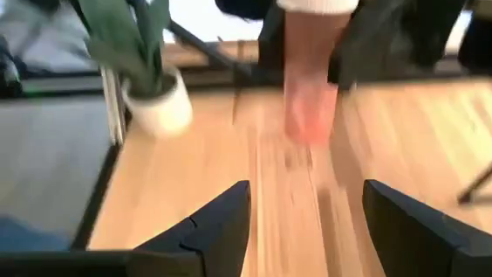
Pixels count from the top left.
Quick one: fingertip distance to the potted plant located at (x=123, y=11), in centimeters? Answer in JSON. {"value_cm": 39.2}
